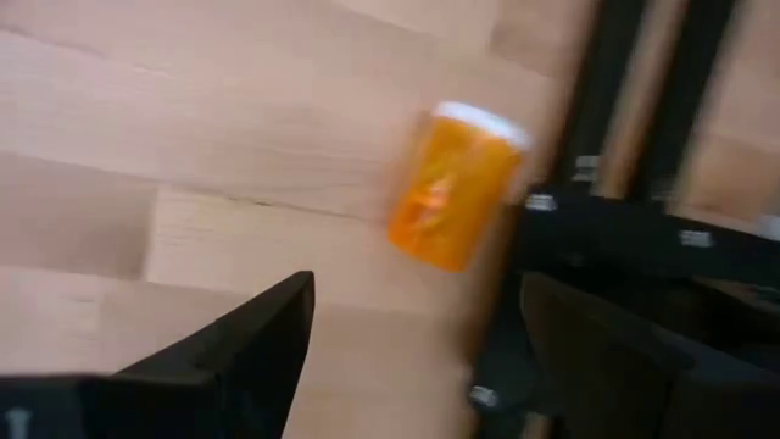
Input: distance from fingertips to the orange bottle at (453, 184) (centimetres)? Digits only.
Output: 7.1
